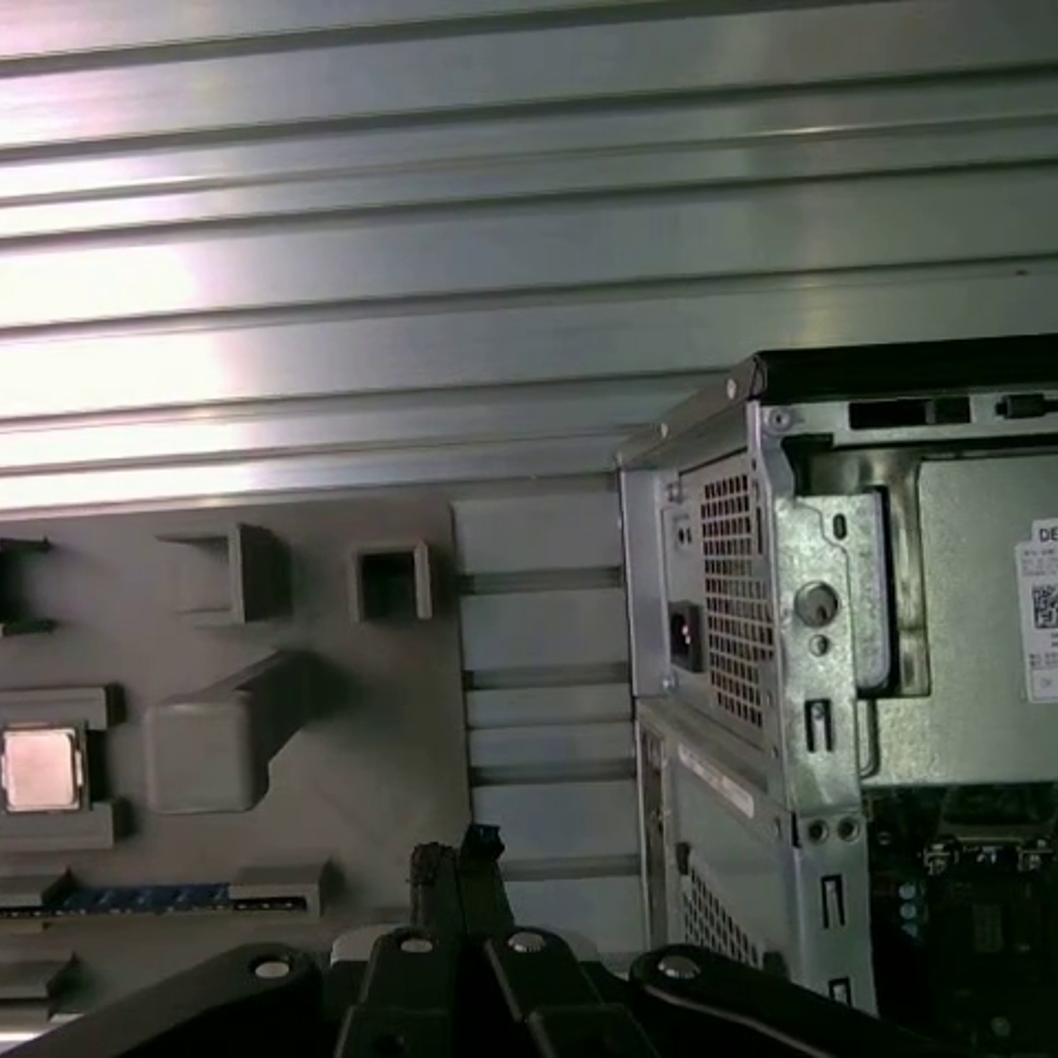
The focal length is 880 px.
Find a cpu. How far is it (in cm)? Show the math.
Location: (42, 770)
Edges: (41, 728), (41, 812)
Size in the image = 812 - 728 = 84 px
Actual size: about 3.4 cm
Distance = focal length * actual size / size in the image = 880 * 3.4 / 84 = 35.6 cm
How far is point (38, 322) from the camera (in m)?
0.38
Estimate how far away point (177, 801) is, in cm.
22.3
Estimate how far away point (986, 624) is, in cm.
20.1
